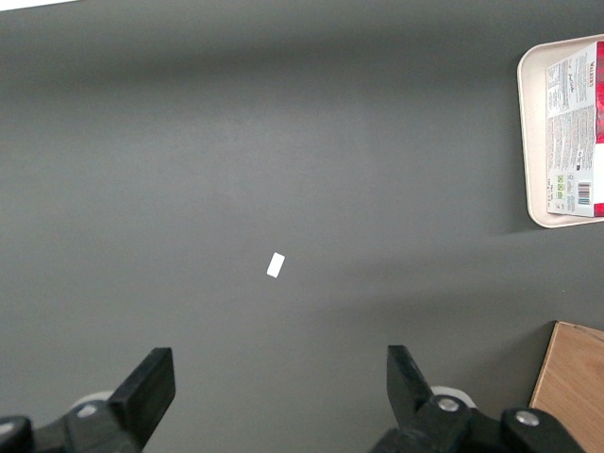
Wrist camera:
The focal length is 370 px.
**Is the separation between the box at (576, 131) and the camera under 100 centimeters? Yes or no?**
Yes.

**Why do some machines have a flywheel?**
A flywheel stores rotational energy and helps keep the machine's speed steady.

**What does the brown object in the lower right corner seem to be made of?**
Wood, or something wood-grained

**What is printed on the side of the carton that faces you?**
It has small dark text and a barcode on a white background.

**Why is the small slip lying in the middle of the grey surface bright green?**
It isn't green; it's white.

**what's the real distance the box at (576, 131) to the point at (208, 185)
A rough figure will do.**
51 centimeters.

